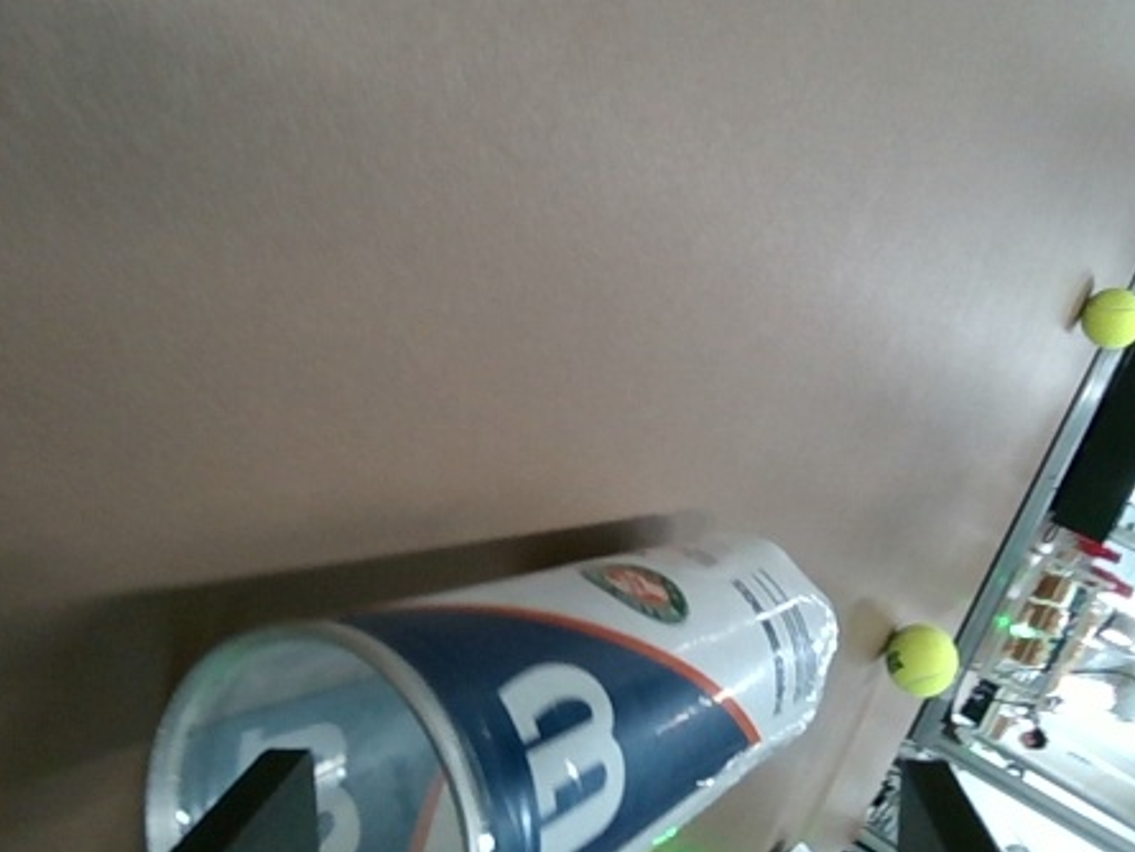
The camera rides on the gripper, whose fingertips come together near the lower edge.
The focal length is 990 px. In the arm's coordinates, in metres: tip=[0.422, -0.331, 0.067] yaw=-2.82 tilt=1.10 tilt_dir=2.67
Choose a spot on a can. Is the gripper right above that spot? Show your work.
Can: at (513, 733)
Where the gripper would land: (488, 730)
Error right in the picture ~ 0.003 m
Error up in the picture ~ -0.005 m
Picture right, in the arm's axes = (cos(yaw), sin(yaw)) = (cos(-2.82), sin(-2.82)) = (-0.949, -0.316)
Picture up, in the arm's axes = (-sin(yaw), cos(yaw)) = (0.316, -0.949)
Move = error right * picture right + error up * picture up = 0.003 * (-0.949, -0.316) + (-0.005) * (0.316, -0.949) = (-0.004, 0.004) m
Target = tip + move = (0.422, -0.331) + (-0.004, 0.004) = (0.418, -0.327) m
Length of the move = sqrt((-0.004)**2 + 0.004**2) = 0.006 m
Lined up (within 0.02 m)? 0.006 < 0.02, so yes
